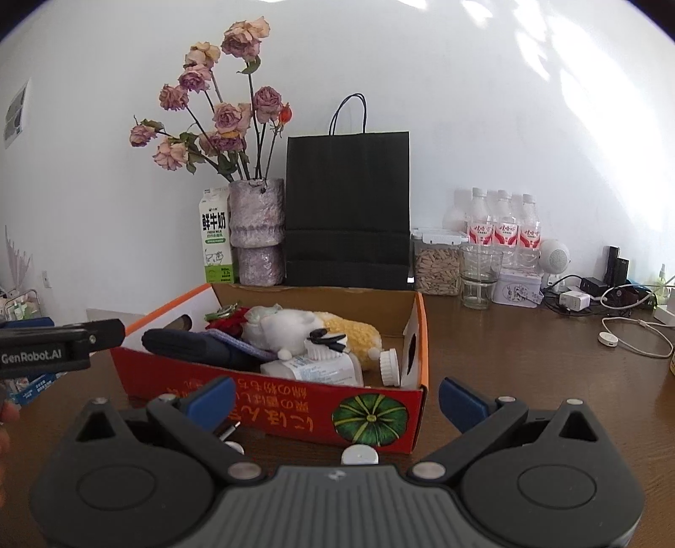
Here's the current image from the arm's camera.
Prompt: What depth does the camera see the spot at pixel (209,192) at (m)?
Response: 0.672m

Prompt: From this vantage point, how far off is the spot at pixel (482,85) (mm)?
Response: 533mm

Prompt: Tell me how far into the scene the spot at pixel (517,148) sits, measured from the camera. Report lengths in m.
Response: 0.569m

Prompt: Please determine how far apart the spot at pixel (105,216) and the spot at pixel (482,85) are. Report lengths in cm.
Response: 120.5cm

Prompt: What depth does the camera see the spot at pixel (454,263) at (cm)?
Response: 59.1cm

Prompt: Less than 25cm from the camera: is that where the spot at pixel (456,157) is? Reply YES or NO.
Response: NO

